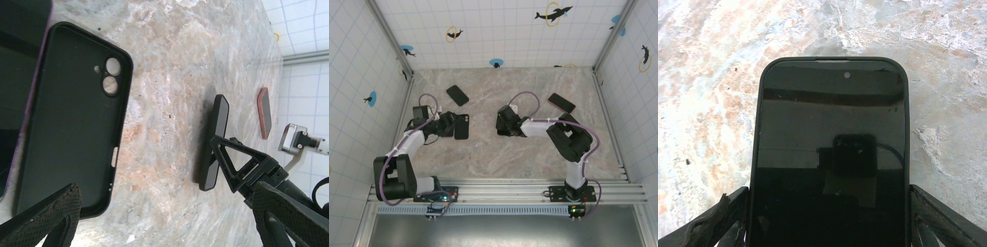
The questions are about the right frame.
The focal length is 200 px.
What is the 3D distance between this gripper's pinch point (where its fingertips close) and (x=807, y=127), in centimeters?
3.5

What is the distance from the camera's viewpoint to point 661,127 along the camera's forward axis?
15.8 cm

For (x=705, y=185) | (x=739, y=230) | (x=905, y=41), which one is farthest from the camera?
(x=705, y=185)

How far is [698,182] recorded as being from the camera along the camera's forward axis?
0.14 metres

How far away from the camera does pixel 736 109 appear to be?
0.14 meters

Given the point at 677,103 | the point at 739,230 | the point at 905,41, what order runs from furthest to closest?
the point at 677,103, the point at 905,41, the point at 739,230

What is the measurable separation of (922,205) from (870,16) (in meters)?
0.11

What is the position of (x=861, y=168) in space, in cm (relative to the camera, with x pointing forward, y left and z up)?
(9.0, -1.7, -2.0)

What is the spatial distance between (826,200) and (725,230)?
41mm

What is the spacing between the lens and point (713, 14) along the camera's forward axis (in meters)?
0.17

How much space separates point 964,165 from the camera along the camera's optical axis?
9.4 centimetres

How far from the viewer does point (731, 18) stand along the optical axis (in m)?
0.16

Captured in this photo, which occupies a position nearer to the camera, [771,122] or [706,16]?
[771,122]

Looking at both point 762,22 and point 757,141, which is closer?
point 757,141

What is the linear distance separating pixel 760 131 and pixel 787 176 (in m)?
0.03

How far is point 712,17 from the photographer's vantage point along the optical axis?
0.547 feet

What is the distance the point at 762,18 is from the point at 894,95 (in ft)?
0.39

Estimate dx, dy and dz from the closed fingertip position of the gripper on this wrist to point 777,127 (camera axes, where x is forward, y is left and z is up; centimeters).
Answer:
(0.2, 2.4, 3.3)

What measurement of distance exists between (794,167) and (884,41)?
8.8 cm

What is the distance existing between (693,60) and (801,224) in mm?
156

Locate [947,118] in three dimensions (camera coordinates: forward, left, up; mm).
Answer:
(100, -61, 3)

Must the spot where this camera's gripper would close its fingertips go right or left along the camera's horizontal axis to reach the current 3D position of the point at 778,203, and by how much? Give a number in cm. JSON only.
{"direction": "left", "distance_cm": 2.3}

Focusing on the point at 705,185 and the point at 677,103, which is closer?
the point at 705,185

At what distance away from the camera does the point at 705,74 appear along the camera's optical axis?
6.12 inches

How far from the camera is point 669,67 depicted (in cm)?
17.0

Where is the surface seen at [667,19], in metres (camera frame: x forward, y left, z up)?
(0.185, 0.145, 0.097)

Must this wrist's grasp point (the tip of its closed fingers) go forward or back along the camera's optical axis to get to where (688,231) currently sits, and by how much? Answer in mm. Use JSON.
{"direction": "back", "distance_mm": 37}
